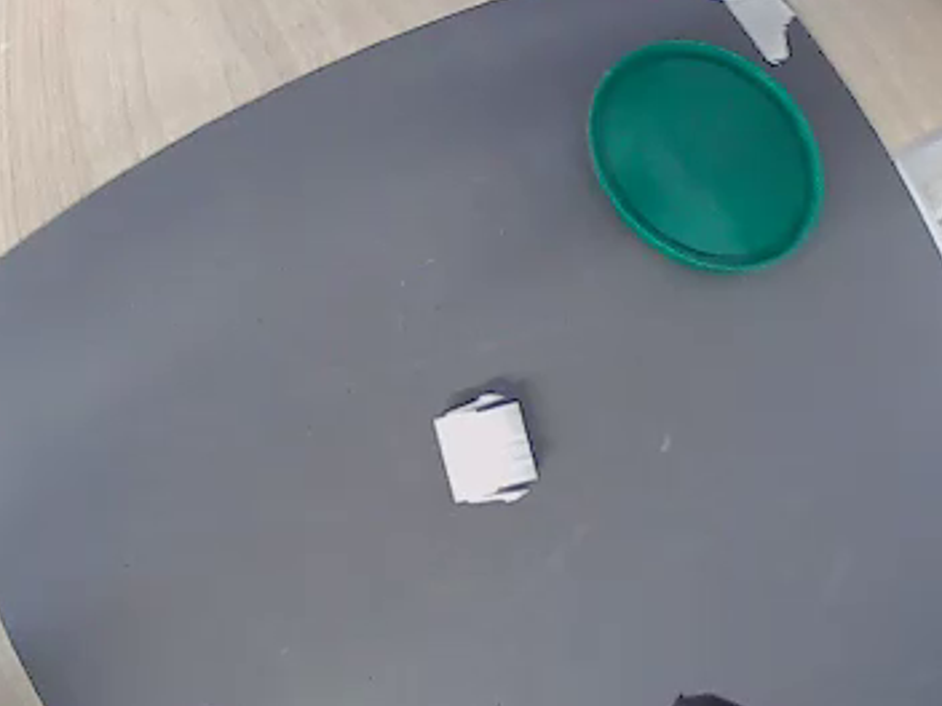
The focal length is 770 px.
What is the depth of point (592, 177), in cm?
24.1
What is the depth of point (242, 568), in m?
0.215
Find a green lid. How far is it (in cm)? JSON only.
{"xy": [705, 156], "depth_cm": 24.2}
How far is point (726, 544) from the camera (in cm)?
22.0
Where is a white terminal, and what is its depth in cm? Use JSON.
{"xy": [485, 447], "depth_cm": 21.3}
